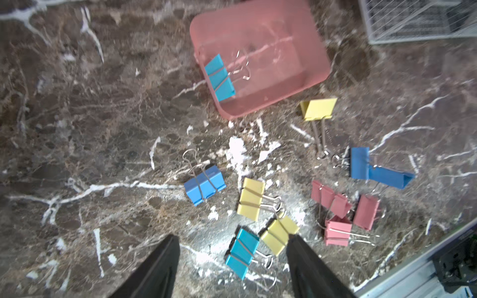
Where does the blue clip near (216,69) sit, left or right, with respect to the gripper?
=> left
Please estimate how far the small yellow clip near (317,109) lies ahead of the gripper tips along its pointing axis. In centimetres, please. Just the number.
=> 20.7
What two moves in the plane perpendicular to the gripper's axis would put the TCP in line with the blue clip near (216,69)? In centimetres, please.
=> left by 2.4; up by 7.4
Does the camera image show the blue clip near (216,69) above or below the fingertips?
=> above
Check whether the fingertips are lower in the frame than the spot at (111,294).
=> no
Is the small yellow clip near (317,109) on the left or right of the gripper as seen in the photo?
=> right
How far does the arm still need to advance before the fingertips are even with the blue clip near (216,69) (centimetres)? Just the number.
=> 19.4
